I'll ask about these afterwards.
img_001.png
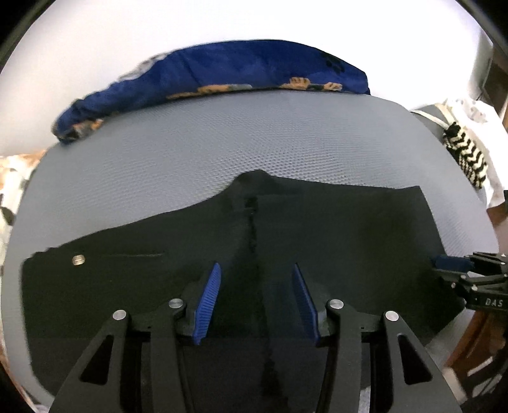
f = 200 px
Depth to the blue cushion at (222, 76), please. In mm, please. 312 millimetres
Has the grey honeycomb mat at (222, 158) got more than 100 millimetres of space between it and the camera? yes
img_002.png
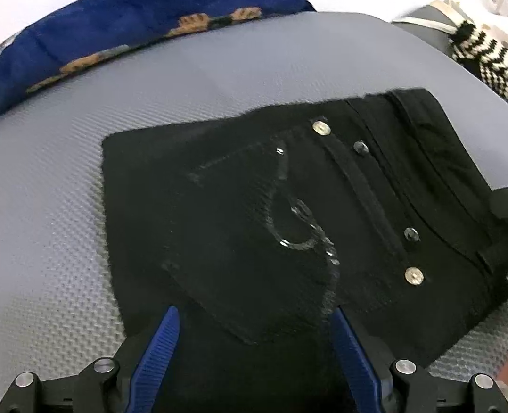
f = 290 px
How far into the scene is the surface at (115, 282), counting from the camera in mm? 158 millimetres
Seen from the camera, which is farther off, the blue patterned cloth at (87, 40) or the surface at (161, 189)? the blue patterned cloth at (87, 40)
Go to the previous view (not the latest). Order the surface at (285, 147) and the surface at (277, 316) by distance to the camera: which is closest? the surface at (277, 316)
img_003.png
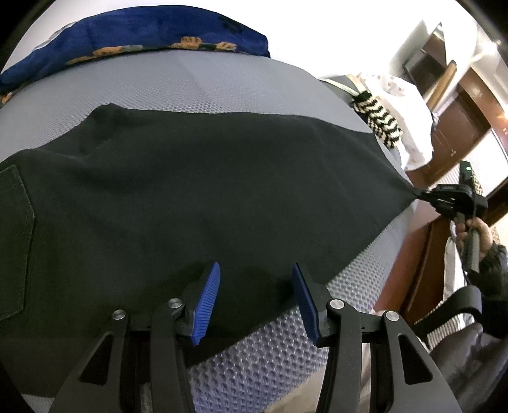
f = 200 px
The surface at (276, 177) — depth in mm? 186 millimetres
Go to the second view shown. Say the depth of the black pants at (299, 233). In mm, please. 161 millimetres
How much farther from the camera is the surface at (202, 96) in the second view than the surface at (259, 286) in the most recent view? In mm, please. 173 millimetres
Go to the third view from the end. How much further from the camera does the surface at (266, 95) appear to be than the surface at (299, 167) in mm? 113 millimetres
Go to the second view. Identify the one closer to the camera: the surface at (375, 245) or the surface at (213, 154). the surface at (375, 245)
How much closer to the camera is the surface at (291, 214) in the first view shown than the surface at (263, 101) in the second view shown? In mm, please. 100 millimetres
